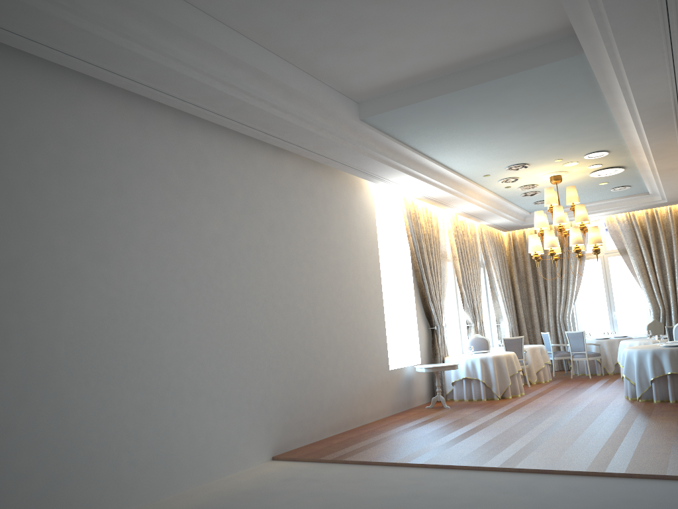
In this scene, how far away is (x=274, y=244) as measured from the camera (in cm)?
804

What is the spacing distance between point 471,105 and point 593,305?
16.9 m

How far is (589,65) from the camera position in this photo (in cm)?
688

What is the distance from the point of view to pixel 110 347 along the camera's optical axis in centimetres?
561

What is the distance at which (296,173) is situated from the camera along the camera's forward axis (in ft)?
28.7

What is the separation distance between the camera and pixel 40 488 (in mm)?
4845

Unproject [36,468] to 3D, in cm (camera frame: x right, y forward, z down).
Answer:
(-249, 484, 176)

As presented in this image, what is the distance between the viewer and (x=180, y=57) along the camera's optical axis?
5.53 meters

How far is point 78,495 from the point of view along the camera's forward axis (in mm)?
5119

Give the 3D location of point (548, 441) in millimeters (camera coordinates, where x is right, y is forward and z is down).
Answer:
(2479, 6945, 2212)

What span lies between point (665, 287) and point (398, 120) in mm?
10596

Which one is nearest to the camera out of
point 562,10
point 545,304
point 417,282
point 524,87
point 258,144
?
point 562,10

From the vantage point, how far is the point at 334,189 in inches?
378

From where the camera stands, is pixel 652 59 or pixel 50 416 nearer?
pixel 50 416

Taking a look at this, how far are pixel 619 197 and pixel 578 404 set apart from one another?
281 inches

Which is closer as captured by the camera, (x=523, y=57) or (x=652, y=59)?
(x=652, y=59)

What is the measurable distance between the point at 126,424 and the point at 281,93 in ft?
12.8

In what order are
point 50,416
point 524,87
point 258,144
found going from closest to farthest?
point 50,416
point 524,87
point 258,144

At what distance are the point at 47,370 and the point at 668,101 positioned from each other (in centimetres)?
774

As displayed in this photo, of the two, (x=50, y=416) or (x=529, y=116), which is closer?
(x=50, y=416)

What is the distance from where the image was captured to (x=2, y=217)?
4.90 metres

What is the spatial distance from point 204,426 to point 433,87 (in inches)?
194

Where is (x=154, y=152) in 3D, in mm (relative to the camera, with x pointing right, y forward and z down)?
(-2017, 6422, -1119)
